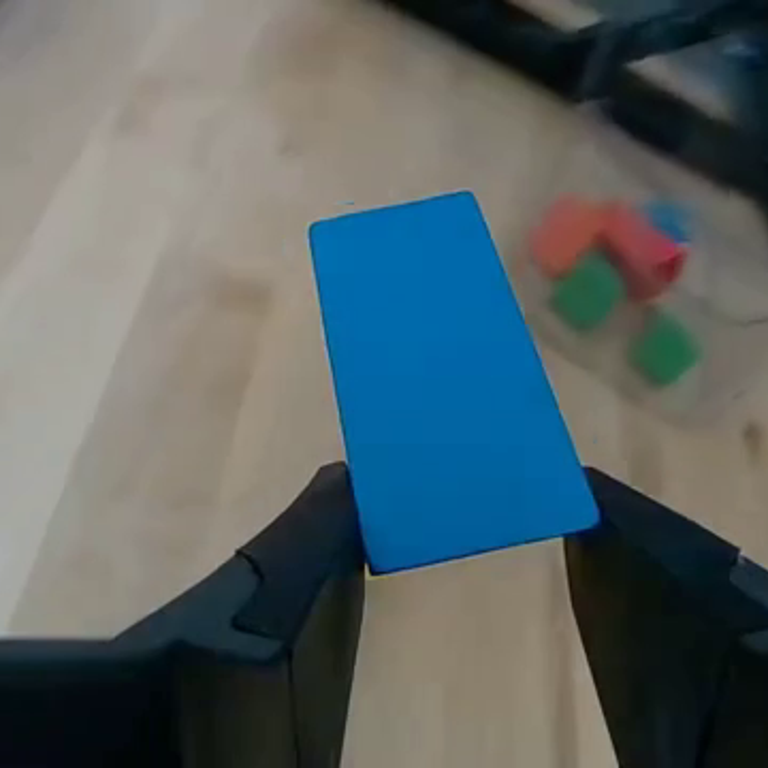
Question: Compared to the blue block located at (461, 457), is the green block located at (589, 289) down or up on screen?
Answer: up

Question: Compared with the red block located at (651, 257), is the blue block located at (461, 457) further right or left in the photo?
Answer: left

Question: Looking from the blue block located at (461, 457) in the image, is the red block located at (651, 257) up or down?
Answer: up

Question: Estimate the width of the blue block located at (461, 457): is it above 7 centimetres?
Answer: no

